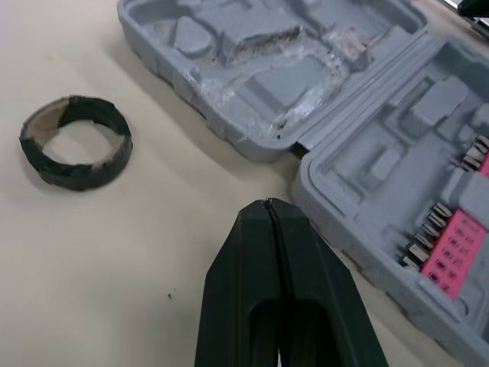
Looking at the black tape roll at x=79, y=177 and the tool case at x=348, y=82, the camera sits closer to the black tape roll.
